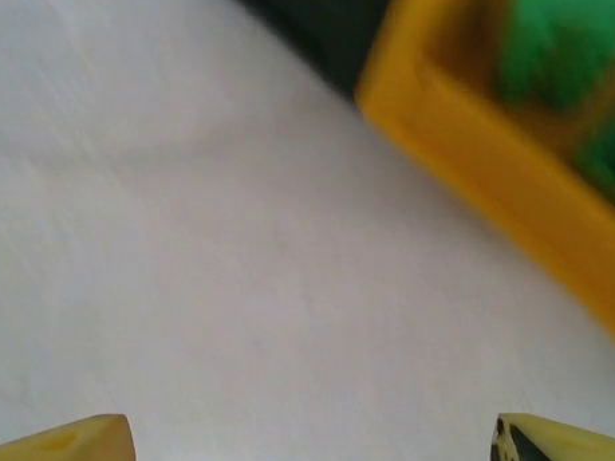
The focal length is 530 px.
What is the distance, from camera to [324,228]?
203 mm

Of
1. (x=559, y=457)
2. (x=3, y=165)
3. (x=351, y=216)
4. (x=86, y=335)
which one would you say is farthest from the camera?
(x=3, y=165)

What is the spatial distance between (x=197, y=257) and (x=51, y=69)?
0.117m

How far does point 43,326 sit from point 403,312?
157 millimetres

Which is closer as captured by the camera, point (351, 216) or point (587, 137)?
point (587, 137)

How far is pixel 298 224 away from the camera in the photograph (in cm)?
20.5

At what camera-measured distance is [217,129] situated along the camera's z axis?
8.60 inches

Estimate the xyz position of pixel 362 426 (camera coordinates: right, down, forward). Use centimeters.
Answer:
(2.0, 7.2, 19.1)

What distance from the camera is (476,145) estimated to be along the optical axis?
0.143 meters

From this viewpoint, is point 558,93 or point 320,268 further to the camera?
point 320,268

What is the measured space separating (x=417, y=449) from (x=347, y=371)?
0.119 feet

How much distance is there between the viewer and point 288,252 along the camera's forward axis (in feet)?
0.673

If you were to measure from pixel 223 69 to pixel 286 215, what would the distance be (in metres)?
0.068

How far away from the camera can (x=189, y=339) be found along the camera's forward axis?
211 mm

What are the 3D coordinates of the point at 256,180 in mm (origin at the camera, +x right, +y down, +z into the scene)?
(-20, -20, 212)

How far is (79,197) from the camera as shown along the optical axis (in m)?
0.232

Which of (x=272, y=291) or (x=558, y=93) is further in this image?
(x=272, y=291)

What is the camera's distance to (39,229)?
0.771 ft

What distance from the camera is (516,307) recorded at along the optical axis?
0.599 feet

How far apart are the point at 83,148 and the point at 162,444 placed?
13.2 cm

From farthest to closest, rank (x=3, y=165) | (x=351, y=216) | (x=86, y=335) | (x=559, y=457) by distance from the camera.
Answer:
1. (x=3, y=165)
2. (x=86, y=335)
3. (x=351, y=216)
4. (x=559, y=457)

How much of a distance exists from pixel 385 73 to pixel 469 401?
0.384ft

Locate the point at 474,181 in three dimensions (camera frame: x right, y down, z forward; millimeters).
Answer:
(48, -14, 151)
